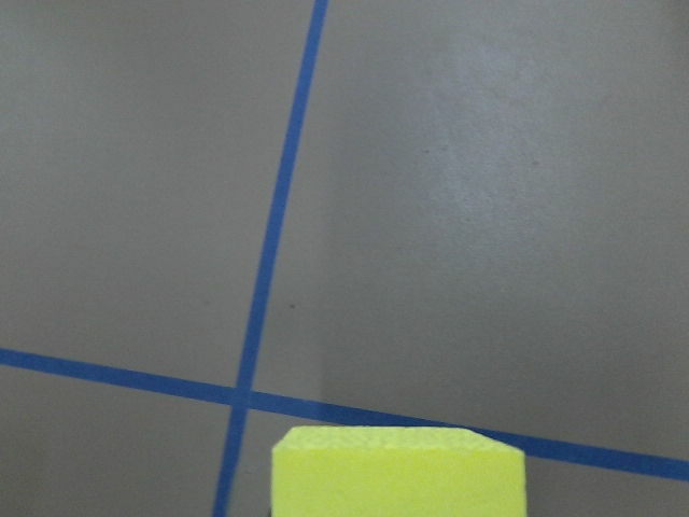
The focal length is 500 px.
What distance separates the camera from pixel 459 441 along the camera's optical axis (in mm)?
135

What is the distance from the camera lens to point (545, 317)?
0.28 metres

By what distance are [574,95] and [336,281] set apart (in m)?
0.19

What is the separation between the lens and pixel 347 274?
0.30 meters

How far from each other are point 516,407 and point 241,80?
279 mm

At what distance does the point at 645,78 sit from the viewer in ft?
1.02

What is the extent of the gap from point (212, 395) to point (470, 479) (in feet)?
0.68

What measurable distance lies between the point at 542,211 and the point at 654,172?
0.229 feet

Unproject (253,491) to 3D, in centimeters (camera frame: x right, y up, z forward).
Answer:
(-5.0, -12.9, 27.3)

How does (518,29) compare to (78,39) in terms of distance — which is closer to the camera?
(518,29)

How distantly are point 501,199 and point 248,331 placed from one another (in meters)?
0.17

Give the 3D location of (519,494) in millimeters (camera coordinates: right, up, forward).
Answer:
(41, -56, 116)

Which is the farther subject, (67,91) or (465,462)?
(67,91)

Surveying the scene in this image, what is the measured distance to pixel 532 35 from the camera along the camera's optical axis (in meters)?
0.33

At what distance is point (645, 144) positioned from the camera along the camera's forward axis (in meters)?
0.30

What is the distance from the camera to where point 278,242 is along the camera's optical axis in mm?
314

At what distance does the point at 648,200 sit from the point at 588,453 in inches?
5.83

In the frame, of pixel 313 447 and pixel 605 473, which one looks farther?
pixel 605 473

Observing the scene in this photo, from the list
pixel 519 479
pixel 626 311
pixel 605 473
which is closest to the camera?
pixel 519 479

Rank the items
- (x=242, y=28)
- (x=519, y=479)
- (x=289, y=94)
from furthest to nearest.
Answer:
(x=242, y=28), (x=289, y=94), (x=519, y=479)

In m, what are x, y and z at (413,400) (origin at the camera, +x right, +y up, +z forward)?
(0.038, -0.080, 0.275)

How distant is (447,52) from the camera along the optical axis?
33.7cm

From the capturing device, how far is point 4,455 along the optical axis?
298 mm
